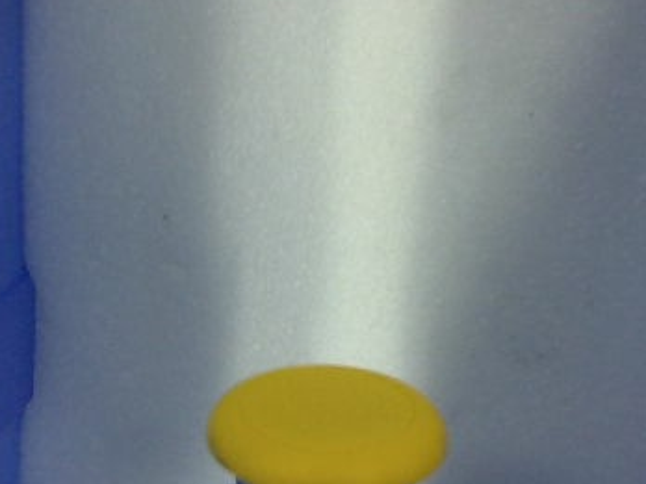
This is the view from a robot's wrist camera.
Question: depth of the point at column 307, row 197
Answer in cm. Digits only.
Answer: 20.3

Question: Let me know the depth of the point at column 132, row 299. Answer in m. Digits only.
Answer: 0.209

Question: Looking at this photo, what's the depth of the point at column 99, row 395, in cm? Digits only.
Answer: 21.4

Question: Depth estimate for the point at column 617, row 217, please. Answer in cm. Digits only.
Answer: 20.4

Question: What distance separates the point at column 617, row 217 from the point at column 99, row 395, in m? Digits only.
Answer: 0.132

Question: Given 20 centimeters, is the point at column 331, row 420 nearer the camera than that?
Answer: Yes

